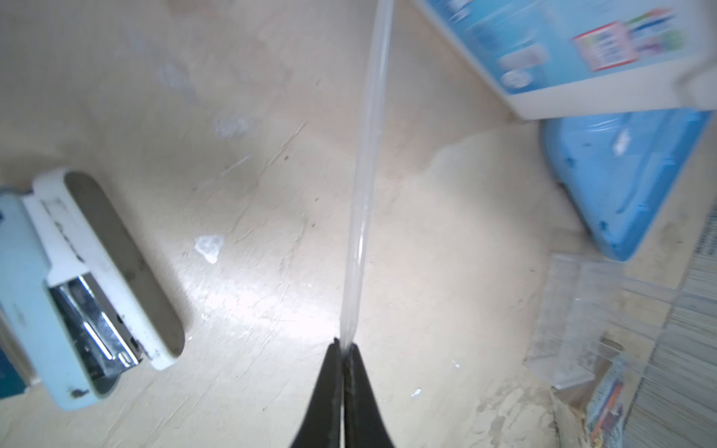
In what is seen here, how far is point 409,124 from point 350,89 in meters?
0.05

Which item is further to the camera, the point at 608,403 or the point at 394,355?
the point at 608,403

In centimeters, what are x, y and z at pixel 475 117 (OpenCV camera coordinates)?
(11.5, -8.1, 21.9)

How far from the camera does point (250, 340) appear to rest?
0.575 feet

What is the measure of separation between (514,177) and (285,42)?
0.770ft

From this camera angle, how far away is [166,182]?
0.14m

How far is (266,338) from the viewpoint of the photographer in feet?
0.59

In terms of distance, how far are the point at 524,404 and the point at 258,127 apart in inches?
16.68

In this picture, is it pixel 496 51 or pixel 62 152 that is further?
pixel 496 51

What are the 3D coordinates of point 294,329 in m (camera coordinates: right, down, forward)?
(-0.037, 0.079, 0.186)

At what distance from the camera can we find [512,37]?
15.5cm

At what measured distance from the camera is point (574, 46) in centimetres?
14.2

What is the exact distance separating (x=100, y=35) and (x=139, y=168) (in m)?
0.06

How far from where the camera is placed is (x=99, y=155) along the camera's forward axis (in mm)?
131

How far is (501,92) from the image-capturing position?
207 millimetres

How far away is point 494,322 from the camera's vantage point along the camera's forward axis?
10.64 inches

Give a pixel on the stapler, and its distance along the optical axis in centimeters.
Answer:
[77, 291], 11.5 centimeters

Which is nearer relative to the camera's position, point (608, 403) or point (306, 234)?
point (306, 234)

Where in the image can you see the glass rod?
(366, 155)
